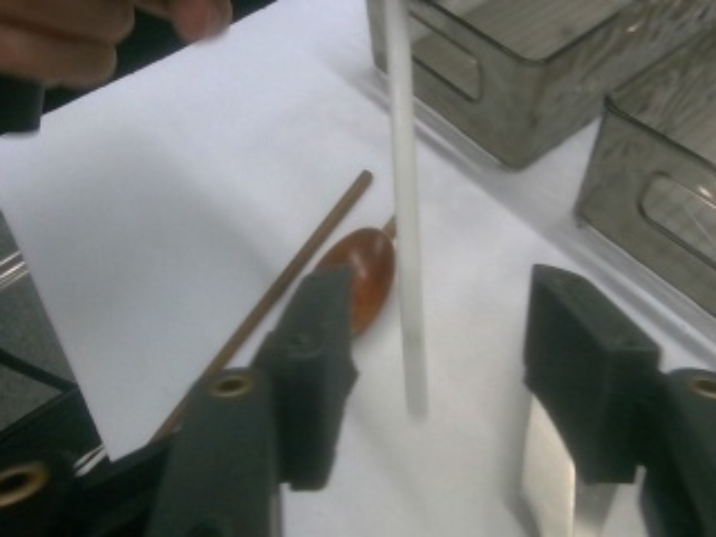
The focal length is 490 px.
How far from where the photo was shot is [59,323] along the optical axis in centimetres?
28.4

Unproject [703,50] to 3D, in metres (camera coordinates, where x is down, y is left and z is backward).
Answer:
(-0.112, -0.177, -0.234)

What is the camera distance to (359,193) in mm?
298

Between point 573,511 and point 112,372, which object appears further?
point 112,372

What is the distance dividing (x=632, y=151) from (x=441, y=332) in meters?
0.120

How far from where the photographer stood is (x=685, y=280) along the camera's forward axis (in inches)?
8.70

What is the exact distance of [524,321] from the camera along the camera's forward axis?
0.781 ft

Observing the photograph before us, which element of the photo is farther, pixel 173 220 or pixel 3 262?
pixel 3 262

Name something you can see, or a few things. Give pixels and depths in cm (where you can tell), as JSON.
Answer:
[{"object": "brown spoon", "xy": [363, 274], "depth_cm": 24.2}, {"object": "white chopstick", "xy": [403, 211]}]

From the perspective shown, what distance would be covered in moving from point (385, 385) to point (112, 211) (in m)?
0.213

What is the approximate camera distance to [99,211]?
325 mm

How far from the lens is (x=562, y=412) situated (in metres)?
0.083

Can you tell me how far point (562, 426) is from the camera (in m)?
0.083

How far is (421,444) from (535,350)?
13.8 cm

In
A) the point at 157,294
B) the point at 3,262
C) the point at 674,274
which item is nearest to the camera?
the point at 674,274

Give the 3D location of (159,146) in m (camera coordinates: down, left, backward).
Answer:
(-0.085, 0.137, -0.350)

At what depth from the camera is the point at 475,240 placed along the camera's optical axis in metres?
0.268

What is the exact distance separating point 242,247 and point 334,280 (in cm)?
20.6
